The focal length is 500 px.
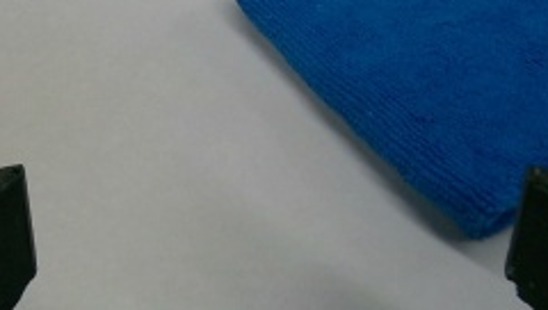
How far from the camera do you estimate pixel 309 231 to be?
0.161 meters

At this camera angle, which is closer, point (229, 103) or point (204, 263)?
point (204, 263)

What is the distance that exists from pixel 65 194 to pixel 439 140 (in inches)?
5.06

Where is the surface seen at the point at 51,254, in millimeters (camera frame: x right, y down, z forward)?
(-74, 33, 159)

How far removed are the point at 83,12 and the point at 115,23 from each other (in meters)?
0.022

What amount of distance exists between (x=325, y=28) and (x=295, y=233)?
8.3 centimetres

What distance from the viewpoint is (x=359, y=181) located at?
6.74 inches

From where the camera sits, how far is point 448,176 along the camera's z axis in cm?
15.3

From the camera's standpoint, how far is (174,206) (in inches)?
6.62

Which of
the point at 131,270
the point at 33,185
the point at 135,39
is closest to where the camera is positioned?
the point at 131,270

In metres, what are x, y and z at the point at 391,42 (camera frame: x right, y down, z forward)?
(0.043, -0.042, 0.190)

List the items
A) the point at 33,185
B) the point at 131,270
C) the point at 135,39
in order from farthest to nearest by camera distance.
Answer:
the point at 135,39, the point at 33,185, the point at 131,270

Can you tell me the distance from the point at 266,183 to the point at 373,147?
38 millimetres

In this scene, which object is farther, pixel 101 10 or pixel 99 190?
pixel 101 10

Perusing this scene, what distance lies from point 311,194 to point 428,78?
58 mm

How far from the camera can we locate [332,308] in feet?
0.478

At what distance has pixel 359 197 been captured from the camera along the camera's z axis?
16.7 cm

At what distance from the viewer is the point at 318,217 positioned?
16.3 cm

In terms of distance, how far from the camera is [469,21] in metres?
0.197

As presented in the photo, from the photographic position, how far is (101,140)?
187mm

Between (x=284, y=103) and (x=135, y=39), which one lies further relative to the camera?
(x=135, y=39)

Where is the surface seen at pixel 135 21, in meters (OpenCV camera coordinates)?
(-0.065, -0.063, 0.228)

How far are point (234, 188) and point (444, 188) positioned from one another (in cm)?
6.7
